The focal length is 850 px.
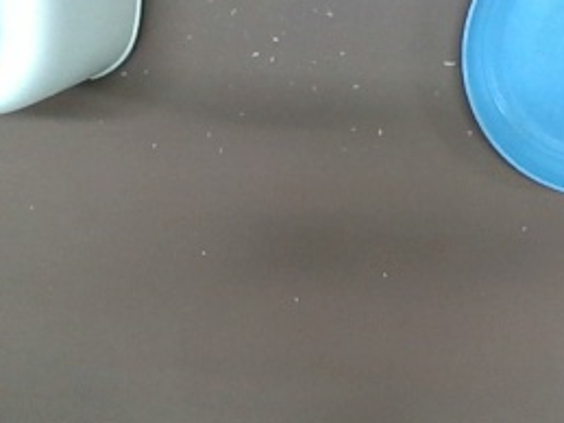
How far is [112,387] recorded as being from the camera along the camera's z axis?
2.242 feet

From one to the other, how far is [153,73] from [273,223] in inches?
5.31

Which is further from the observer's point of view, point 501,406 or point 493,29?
point 501,406

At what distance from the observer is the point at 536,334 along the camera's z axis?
621mm

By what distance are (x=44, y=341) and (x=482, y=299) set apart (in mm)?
330

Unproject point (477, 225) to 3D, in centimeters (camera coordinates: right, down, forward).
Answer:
(14.1, 1.1, 59.8)

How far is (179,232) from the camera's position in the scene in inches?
24.89

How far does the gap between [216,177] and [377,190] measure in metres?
0.115

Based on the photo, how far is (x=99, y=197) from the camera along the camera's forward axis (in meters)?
0.631

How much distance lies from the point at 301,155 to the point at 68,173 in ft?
0.548

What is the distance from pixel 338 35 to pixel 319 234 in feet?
0.474

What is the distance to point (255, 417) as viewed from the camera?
67.6 cm

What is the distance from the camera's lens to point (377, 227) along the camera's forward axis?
24.00 inches

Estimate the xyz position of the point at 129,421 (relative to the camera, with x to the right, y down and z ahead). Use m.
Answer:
(-0.114, 0.160, 0.692)

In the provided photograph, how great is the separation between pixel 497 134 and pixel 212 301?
0.246m

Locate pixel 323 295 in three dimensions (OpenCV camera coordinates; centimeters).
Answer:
(3.2, 6.1, 63.3)

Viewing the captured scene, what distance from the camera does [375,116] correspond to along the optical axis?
583 millimetres

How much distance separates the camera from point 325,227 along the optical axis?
0.615m

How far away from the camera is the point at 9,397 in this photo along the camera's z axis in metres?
0.698
